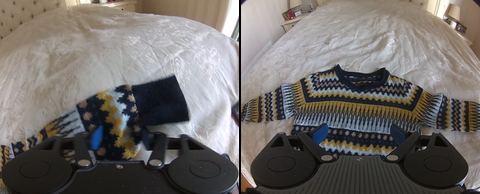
(1) Is the surface at column 215, row 113 nearer than 20cm to the camera or not? Write 1 for yes and 0 for no.
Solution: 1
(2) By how much does the camera's distance to the surface at column 85, row 92 exceed its distance to the surface at column 138, row 129? I need it in cm. Leave out the unit.
Solution: 4.8
(3) Let me check the distance from the surface at column 127, row 121 to the surface at column 73, row 117. I need it in cm. Leave out the unit.
Solution: 7.9
(4) how far the surface at column 215, row 113 from the surface at column 169, row 123
I need it in cm. Leave out the unit.
Solution: 6.9
(5) How distant is the surface at column 138, row 129 from the surface at column 24, row 102? I need it in cm. Leave out the unit.
Solution: 34.7
(6) Estimate the distance between the camera and the surface at column 127, row 121. I need it in cm. Leave out the unit.
Solution: 13.9
(7) Between the surface at column 24, row 102 and the surface at column 169, row 123, which is nearer the lens?
Solution: surface at column 169, row 123
(8) Give the depth of the surface at column 73, row 117 relative to the camera. I need it in cm. Leave out the unit.
Solution: 16.3
